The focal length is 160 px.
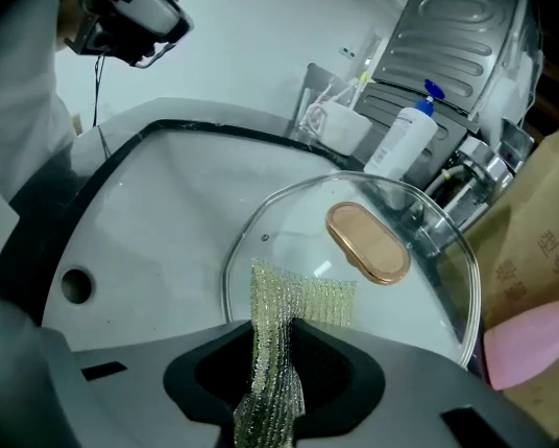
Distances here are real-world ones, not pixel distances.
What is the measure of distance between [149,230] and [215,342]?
0.164 m

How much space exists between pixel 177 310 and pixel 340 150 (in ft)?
1.241

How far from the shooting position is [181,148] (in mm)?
202

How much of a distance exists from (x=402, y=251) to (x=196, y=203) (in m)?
0.242

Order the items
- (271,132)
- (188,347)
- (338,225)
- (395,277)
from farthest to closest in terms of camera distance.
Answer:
(271,132), (338,225), (395,277), (188,347)

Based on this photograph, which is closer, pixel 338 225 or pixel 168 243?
pixel 338 225

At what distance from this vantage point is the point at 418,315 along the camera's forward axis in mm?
113

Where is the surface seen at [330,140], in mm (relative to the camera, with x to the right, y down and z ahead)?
(104, -176, 304)

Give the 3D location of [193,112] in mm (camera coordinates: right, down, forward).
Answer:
(-153, -203, 235)

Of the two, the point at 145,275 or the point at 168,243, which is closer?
the point at 145,275

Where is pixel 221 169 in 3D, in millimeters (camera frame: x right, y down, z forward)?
(-90, -86, 235)

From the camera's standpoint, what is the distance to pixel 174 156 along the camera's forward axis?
0.198 m

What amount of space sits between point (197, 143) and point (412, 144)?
12.72 inches

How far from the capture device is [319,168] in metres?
0.301

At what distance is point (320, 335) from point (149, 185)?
24.7cm

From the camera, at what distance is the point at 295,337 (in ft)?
0.287

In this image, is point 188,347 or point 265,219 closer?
point 188,347

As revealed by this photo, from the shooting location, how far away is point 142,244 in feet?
0.471

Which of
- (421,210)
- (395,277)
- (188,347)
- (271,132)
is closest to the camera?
(188,347)

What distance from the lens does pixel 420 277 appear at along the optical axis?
0.141m

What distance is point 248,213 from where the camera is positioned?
24.2cm

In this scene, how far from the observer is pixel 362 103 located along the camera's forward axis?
59.8 cm
